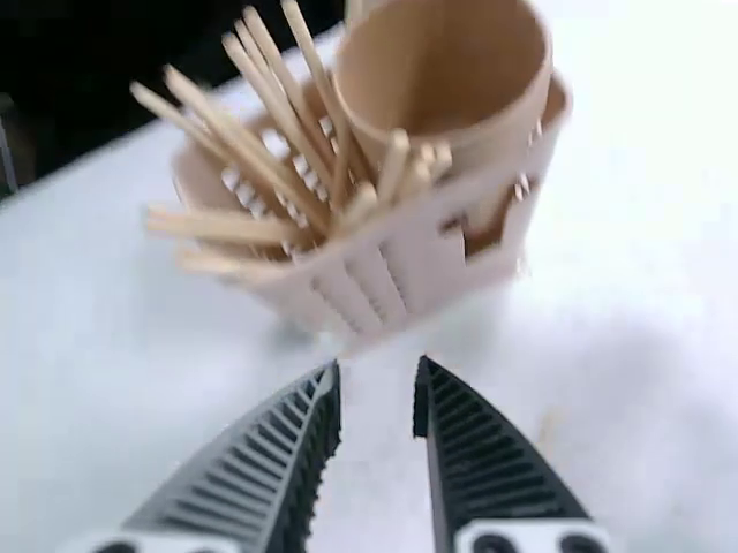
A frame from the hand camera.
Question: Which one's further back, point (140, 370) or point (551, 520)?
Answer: It would be point (140, 370).

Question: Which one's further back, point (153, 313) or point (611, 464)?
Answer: It would be point (153, 313).

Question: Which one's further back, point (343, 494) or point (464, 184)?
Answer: It would be point (343, 494).

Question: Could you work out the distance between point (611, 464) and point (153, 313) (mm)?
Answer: Somewhere around 314 mm.

